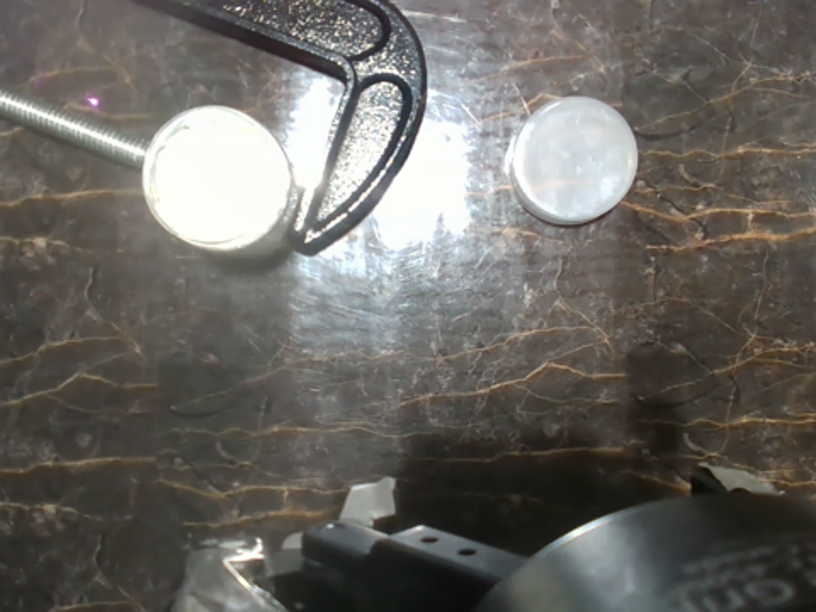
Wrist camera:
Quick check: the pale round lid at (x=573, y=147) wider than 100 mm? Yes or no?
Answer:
no
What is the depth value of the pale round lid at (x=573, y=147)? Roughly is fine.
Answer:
401 mm
